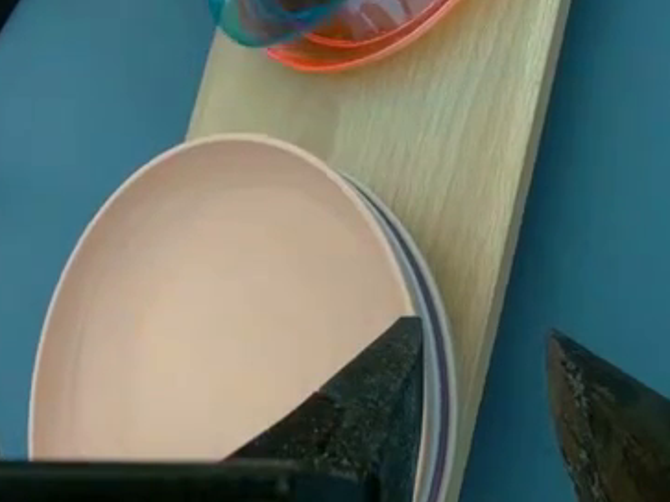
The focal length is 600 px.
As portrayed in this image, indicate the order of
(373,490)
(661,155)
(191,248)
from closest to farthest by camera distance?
(373,490), (661,155), (191,248)

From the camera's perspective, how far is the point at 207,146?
0.766ft

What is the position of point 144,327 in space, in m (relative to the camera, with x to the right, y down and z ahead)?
(-0.081, 0.033, 0.274)

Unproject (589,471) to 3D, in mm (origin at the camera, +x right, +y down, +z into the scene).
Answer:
(35, 30, 79)

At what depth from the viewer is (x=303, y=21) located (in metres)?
0.269

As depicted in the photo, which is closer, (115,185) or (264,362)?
(264,362)

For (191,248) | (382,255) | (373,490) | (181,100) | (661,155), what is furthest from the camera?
(181,100)

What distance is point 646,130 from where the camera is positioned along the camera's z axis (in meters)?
0.232

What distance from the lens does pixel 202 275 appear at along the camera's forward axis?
26.2cm

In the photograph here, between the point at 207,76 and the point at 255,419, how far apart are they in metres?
0.191

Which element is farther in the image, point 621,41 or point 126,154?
point 126,154

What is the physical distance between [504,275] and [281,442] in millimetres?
174

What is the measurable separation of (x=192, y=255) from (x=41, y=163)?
29.6 centimetres

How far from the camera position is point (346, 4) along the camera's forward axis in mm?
272

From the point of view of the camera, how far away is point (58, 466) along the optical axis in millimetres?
39

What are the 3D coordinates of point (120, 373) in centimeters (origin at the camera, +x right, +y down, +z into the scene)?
(-9.2, 5.3, 27.5)

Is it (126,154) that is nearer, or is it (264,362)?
(264,362)

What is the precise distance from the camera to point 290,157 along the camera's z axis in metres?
0.212

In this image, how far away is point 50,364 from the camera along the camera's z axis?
275 millimetres

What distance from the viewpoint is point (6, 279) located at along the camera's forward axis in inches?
19.59

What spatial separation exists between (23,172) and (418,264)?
421 mm

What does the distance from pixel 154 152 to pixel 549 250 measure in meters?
0.276

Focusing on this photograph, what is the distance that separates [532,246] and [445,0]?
0.110 metres
